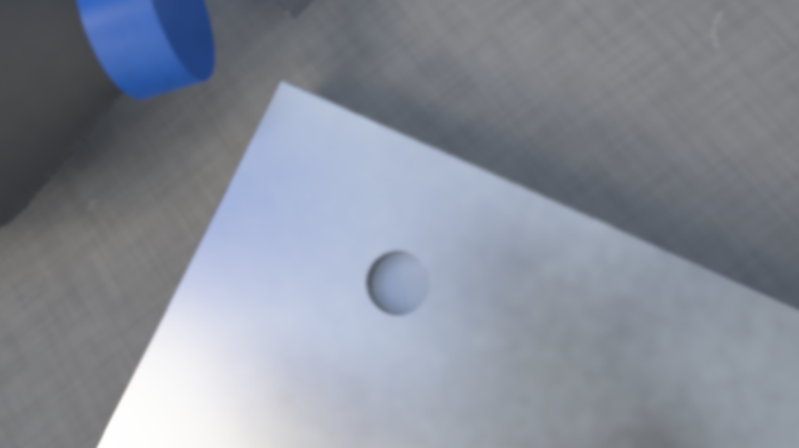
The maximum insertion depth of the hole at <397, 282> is 0.7 centimetres.
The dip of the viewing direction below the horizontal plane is 80°.
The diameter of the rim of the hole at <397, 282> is 1.2 centimetres.
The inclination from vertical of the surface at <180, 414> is 90°.
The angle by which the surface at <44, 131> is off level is 79°.
